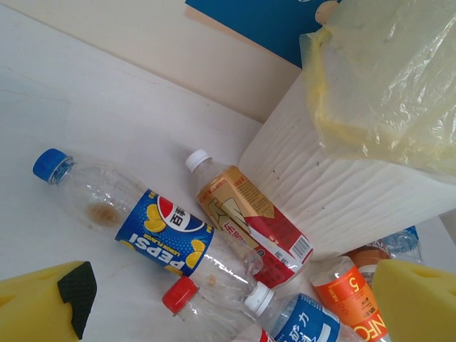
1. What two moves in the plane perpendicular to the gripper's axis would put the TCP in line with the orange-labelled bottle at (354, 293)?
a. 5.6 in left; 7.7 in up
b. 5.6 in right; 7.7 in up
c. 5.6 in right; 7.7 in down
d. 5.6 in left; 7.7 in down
c
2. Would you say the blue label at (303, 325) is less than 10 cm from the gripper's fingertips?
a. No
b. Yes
a
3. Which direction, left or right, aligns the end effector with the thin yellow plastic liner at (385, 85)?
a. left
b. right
b
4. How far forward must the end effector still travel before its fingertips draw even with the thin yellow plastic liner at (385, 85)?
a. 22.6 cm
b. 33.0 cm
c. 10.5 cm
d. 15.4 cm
d
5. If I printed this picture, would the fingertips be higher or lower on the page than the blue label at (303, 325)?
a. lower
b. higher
b
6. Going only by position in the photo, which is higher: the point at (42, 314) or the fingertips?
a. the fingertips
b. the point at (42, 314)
a
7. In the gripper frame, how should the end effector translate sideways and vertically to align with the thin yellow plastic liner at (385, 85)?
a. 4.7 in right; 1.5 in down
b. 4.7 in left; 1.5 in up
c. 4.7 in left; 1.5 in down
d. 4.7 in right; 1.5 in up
d
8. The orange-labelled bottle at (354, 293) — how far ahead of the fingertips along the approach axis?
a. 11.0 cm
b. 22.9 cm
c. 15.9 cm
c
